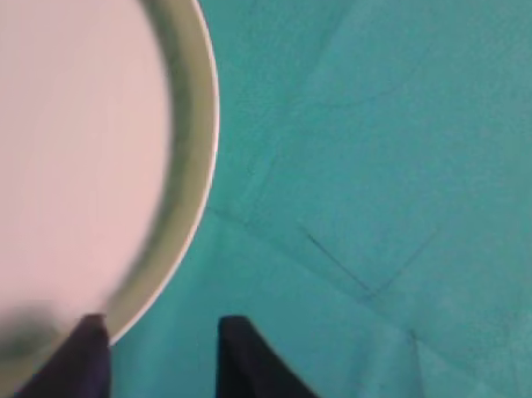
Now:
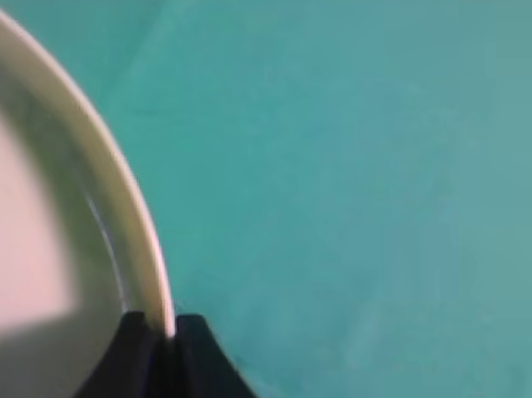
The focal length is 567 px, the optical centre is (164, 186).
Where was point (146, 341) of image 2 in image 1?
on the gripper
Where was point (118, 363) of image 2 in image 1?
on the gripper
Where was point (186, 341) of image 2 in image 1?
on the gripper
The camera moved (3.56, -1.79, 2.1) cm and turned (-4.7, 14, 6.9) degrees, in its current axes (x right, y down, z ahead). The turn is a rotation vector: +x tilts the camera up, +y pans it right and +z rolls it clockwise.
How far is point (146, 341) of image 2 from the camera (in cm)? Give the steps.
Same point in image 1: it moves with the camera, so can't triangulate
Depth by eye ≈ 9.9 cm
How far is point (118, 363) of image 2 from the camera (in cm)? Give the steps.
Same point in image 1: it moves with the camera, so can't triangulate
Depth by eye ≈ 9.2 cm
